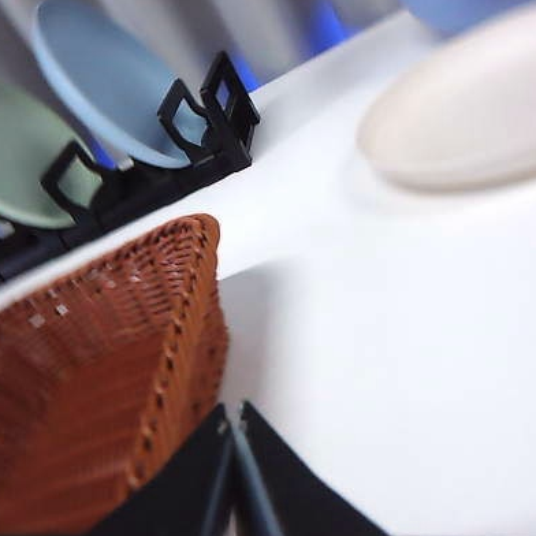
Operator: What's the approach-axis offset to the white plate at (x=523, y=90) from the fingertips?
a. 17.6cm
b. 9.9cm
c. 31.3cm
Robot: c
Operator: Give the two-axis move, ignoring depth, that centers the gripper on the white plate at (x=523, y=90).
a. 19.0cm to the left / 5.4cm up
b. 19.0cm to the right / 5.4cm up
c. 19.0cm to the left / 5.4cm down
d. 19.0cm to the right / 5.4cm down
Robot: b
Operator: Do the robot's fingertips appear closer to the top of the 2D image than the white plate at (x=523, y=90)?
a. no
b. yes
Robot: a
